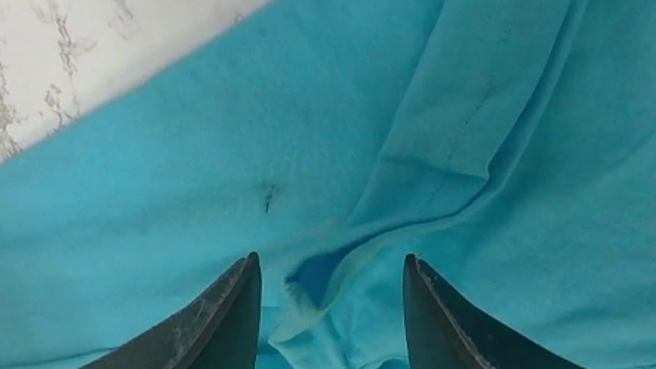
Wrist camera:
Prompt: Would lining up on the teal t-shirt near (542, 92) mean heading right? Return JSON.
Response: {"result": true}

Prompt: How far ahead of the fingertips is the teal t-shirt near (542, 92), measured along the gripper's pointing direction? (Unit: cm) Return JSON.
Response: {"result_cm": 4.3}

